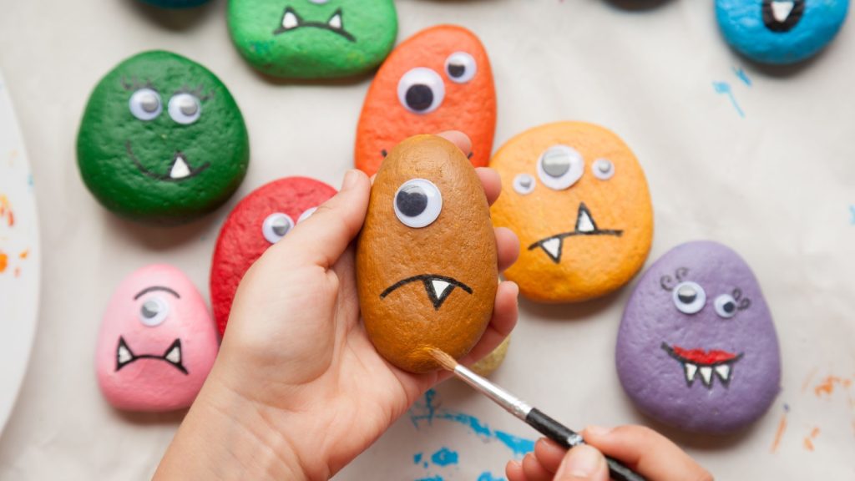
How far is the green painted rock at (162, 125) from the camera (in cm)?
35.2
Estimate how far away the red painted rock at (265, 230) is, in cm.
35.1
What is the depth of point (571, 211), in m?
0.353
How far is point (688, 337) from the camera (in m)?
0.347
